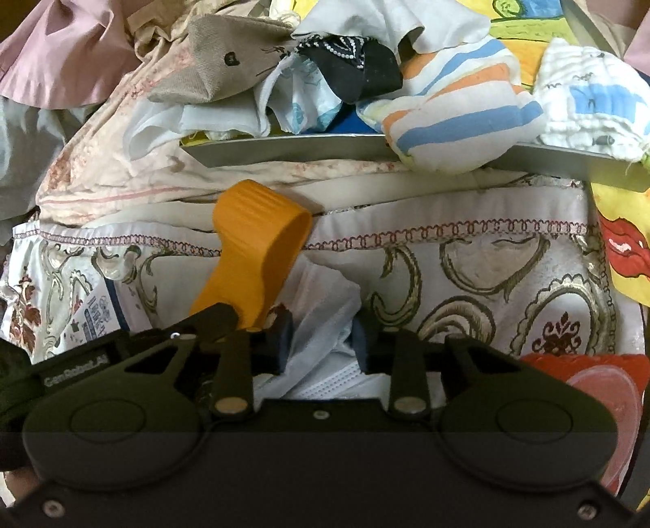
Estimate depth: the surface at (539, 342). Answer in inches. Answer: approx. 6.5 in
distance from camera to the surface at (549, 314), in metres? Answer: approx. 0.167 m
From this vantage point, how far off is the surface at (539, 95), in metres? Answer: approx. 0.174 m
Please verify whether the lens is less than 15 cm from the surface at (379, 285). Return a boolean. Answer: false
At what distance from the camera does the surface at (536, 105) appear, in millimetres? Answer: approx. 164 mm
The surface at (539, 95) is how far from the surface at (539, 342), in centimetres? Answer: approx. 19.0 cm
